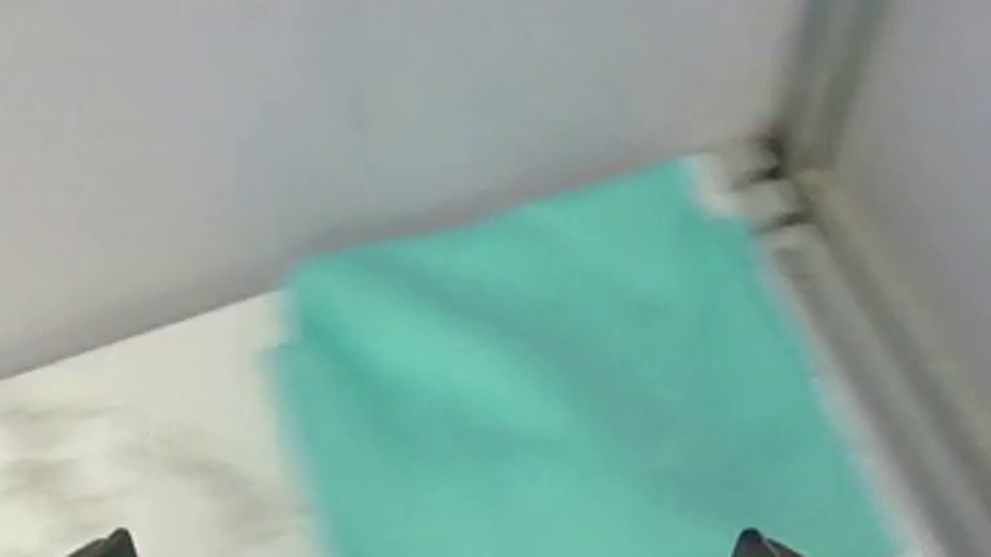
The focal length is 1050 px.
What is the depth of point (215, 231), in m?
0.476
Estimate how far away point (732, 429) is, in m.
0.457
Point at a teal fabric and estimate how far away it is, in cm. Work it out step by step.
Pixel: (547, 405)
Opposite edges: (312, 490), (801, 350)
Size in pixels = sqrt((801 - 312)**2 + (490 - 350)**2) = 509 px
Real size ~ 22.8 cm
Depth = focal length * real size / size in pixels = 1050 * 22.8 / 509 = 47.0 cm
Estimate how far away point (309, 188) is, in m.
0.471
